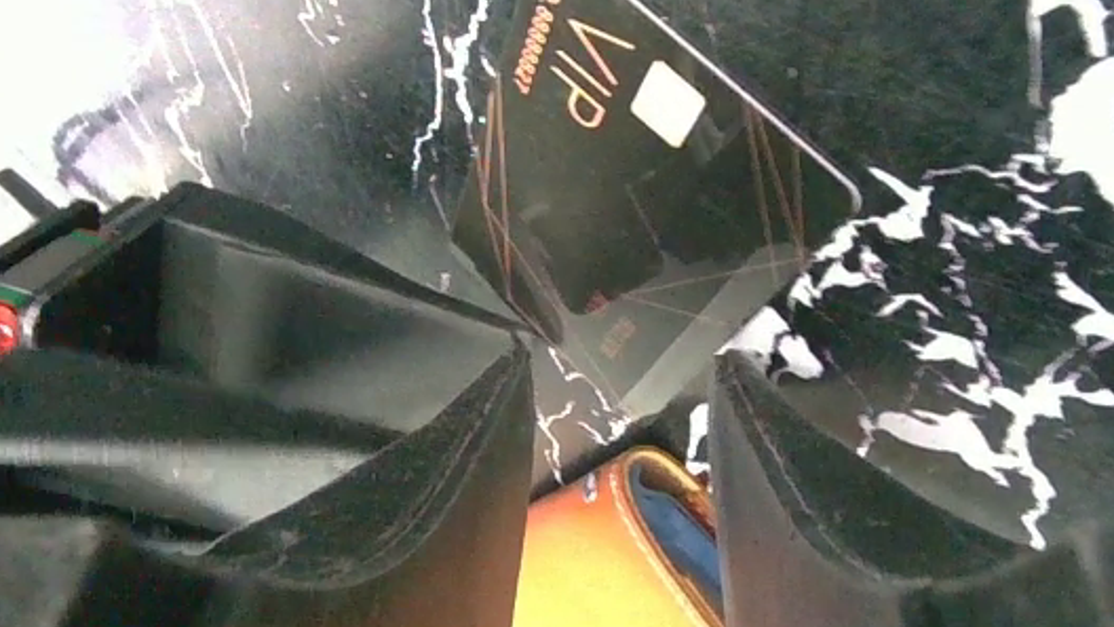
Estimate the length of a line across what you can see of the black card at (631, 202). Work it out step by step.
Physical size ≈ 5.3 cm
Edge pixels: (498, 82), (751, 311)
Apparent size = √((751 - 498)² + (311 - 82)²) = 341 px
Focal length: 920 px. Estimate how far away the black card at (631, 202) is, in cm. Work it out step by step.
Distance = focal length · physical size / apparent size = 920 · 5.3 / 341 = 14.3 cm
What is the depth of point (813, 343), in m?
0.134
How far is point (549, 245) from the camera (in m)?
0.163
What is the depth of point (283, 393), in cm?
19.0
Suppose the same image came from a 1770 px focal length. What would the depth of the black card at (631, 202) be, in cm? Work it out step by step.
Distance = focal length · physical size / apparent size = 1770 · 5.3 / 341 = 27.5 cm
